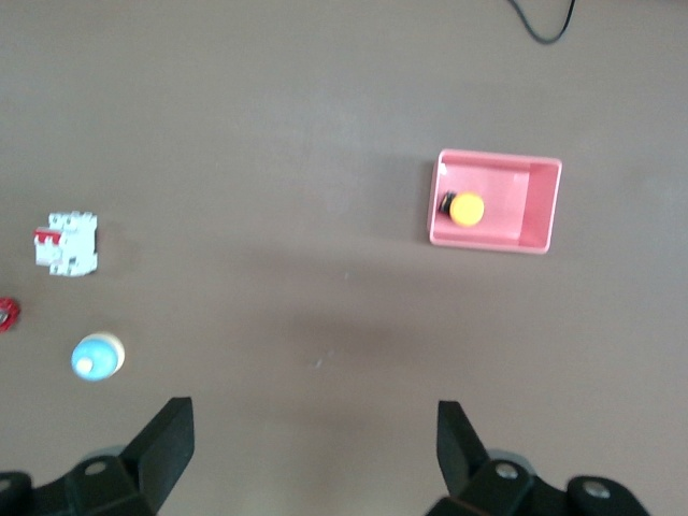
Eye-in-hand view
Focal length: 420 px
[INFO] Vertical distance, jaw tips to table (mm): 413
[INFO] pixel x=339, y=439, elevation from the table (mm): 0
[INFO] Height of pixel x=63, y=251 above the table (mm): 63
